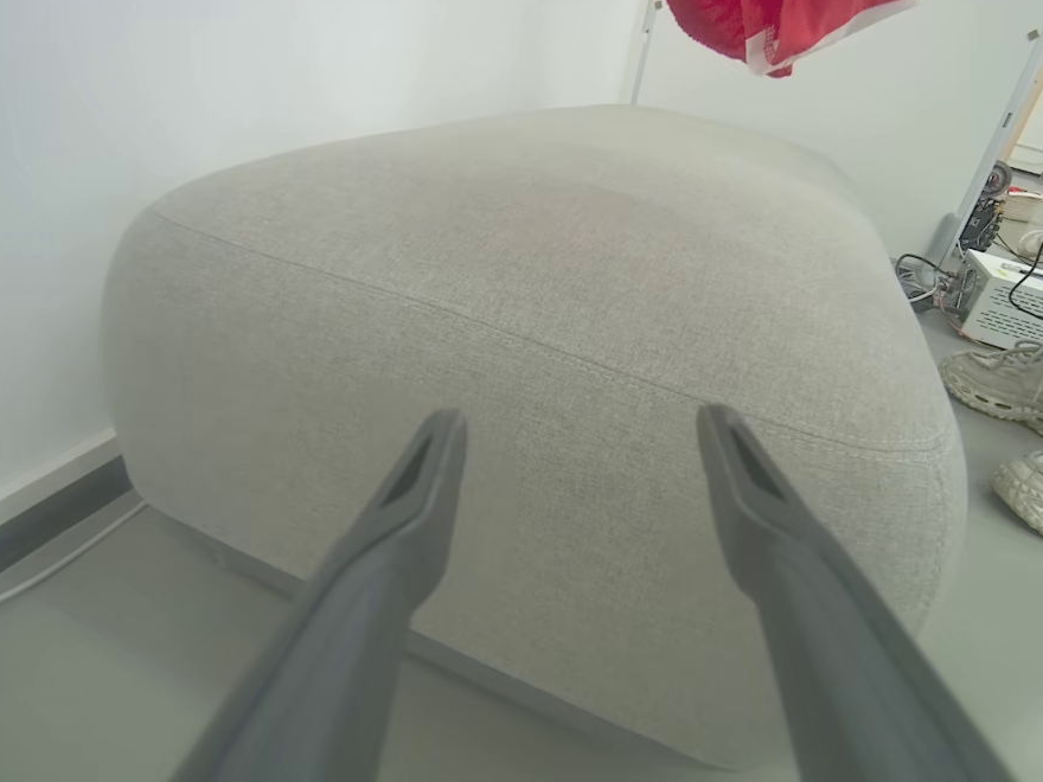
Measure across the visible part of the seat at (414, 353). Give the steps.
Physical size ≈ 52.4 cm
Edge pixels: (110, 263), (966, 519)
Apparent size = √((966 - 110)² + (519 - 263)²) = 893 px
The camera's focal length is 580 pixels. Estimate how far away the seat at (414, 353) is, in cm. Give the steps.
Depth = focal length × physical size / apparent size = 580 × 52.4 / 893 = 34.0 cm
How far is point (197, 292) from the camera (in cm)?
33.0
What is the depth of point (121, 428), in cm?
39.1
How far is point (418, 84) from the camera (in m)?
0.790
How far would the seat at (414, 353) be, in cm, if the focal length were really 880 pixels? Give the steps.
Depth = focal length × physical size / apparent size = 880 × 52.4 / 893 = 51.6 cm
